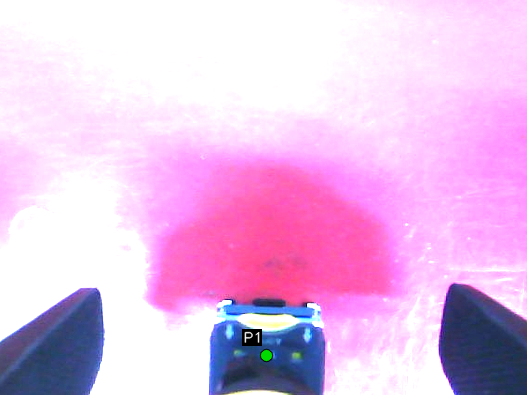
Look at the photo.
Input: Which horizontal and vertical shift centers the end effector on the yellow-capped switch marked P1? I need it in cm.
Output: Move 0.2cm left and 0.4cm down to align with the yellow-capped switch marked P1.
